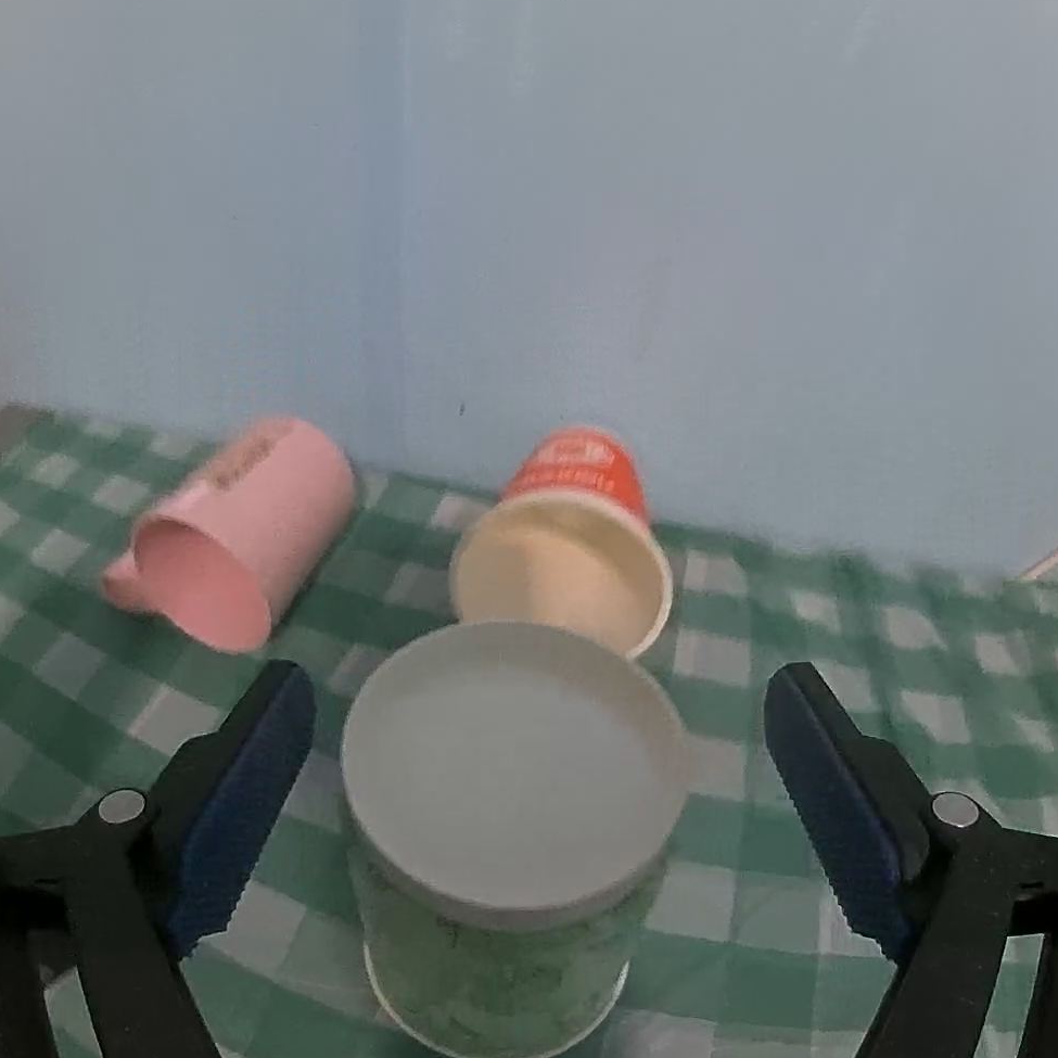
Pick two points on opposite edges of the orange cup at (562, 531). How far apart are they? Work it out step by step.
Real span ≈ 6.8 cm
Opposite edges: (485, 514), (663, 553)
Span in pixels = √((663 - 485)² + (553 - 514)²) = 182 px
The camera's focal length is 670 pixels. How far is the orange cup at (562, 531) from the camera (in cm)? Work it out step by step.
Distance = focal length × real span / span in pixels = 670 × 6.8 / 182 = 25.0 cm
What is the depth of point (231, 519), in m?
0.239
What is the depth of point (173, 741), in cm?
22.5
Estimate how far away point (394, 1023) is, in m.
0.154
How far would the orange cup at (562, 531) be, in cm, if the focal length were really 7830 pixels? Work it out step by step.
Distance = focal length × real span / span in pixels = 7830 × 6.8 / 182 = 292.5 cm
